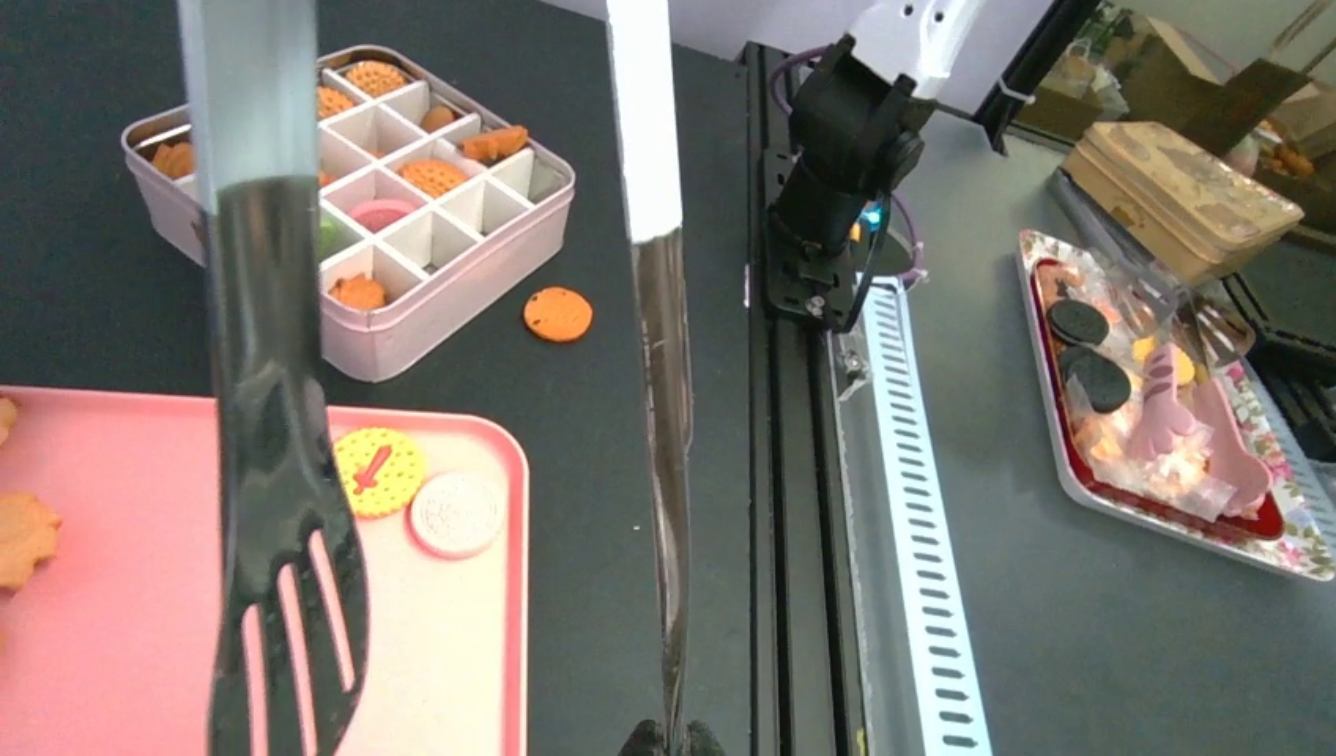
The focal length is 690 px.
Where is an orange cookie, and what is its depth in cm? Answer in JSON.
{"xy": [558, 311], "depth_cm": 43.2}
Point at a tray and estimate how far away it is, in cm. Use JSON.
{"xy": [109, 622], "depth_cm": 27.1}
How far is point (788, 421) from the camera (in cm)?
43.8
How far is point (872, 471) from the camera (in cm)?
42.9
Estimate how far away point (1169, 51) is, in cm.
264.7
